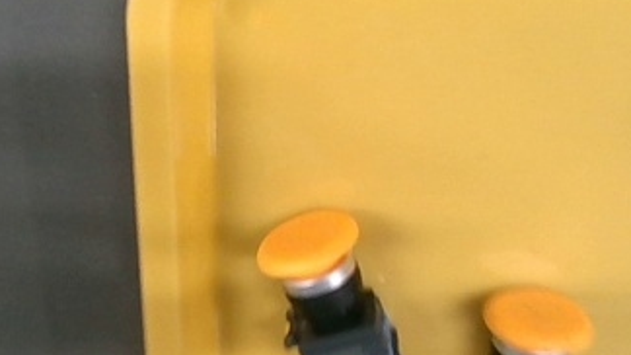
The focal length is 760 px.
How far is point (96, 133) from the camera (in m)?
0.297
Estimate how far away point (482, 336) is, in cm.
31.2
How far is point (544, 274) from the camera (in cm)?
29.8
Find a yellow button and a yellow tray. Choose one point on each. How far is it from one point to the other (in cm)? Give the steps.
Yellow button: at (306, 246), depth ≈ 27.2 cm
Yellow tray: at (600, 106), depth ≈ 27.1 cm
Gap in the image plane ≈ 11.8 cm
Depth gap = 27.2 - 27.1 = 0.1 cm
Distance = sqrt(gap in the image plane^2 + depth gap^2) = sqrt(11.8^2 + 0.1^2) = 11.8 cm
